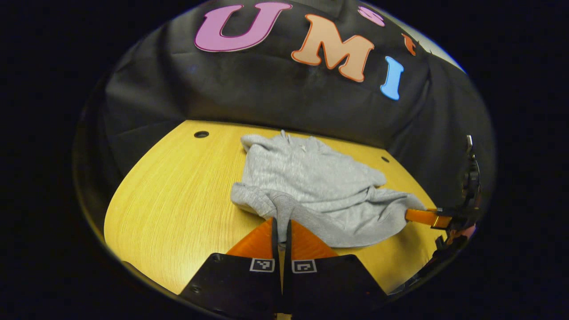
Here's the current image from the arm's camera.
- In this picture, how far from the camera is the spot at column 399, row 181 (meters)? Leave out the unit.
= 0.446
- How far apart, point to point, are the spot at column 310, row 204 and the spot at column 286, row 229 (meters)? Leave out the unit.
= 0.118
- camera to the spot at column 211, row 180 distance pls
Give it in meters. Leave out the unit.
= 0.255
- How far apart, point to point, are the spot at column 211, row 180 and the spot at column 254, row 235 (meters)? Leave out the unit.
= 0.198
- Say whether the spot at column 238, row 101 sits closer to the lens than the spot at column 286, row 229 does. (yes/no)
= no
